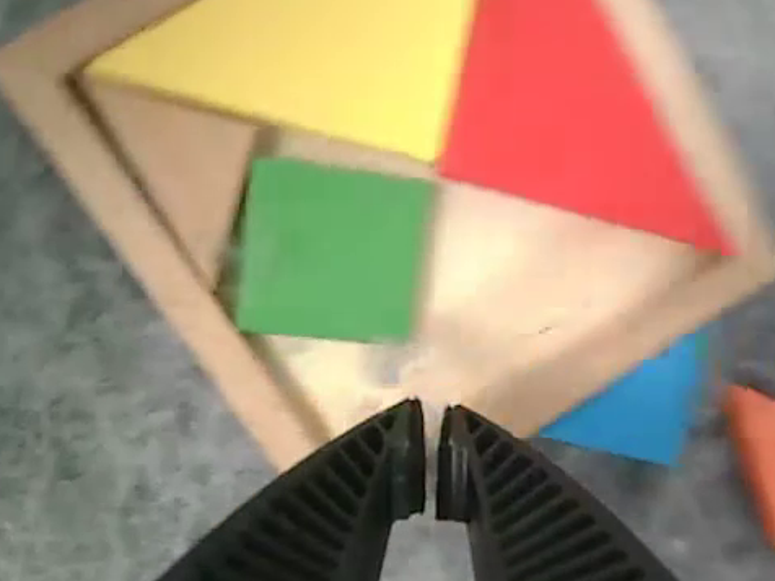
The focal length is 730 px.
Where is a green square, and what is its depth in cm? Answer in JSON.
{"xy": [331, 249], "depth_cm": 15.2}
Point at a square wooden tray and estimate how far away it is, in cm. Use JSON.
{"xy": [57, 103], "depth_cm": 14.0}
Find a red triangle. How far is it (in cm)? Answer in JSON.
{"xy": [567, 96], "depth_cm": 15.7}
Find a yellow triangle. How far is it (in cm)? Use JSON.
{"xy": [331, 31], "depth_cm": 14.6}
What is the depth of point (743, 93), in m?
0.173
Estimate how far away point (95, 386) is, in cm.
15.6
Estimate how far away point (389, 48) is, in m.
0.149
